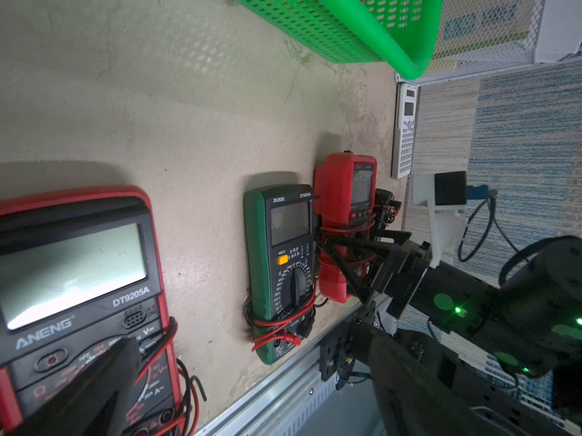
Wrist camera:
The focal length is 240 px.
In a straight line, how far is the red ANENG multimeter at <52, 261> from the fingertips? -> roughly 0.102 meters
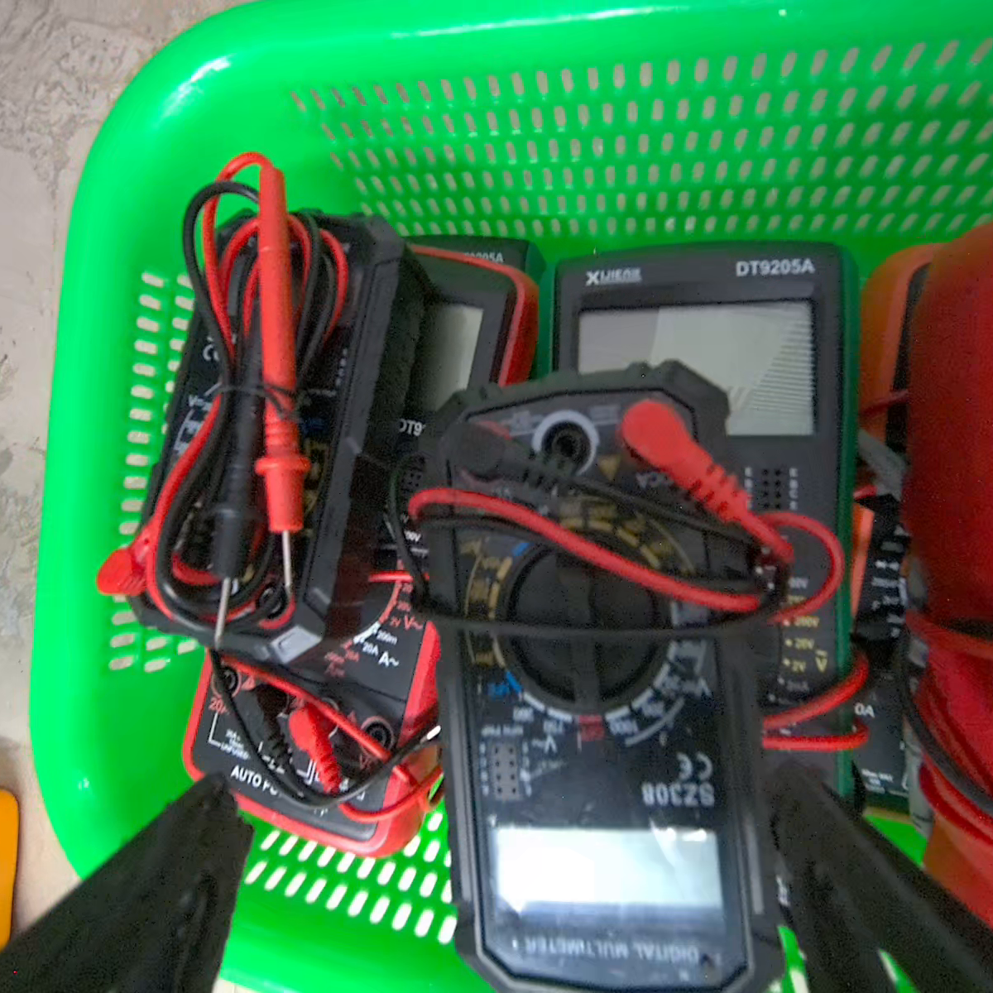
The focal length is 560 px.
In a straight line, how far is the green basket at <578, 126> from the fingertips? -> roughly 0.180 meters
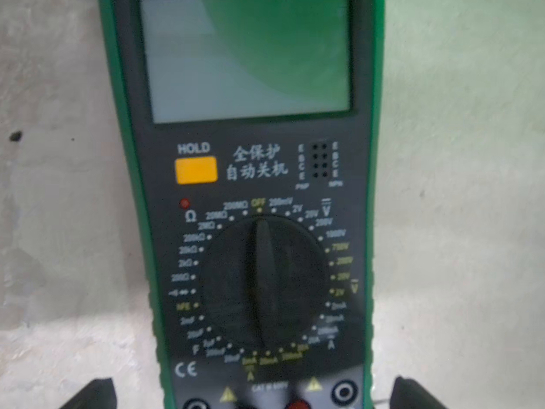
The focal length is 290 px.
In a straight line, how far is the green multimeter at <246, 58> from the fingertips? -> roughly 0.097 meters
